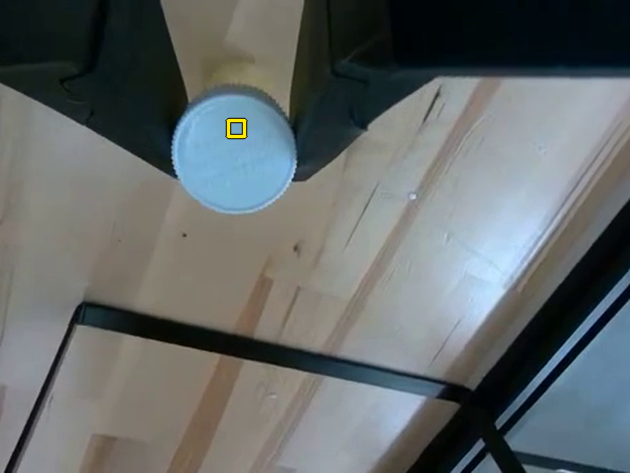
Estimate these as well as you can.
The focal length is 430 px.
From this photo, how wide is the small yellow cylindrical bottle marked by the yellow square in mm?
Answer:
Approximately 26 millimetres.
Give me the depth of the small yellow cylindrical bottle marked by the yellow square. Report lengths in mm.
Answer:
Approximately 86 millimetres.
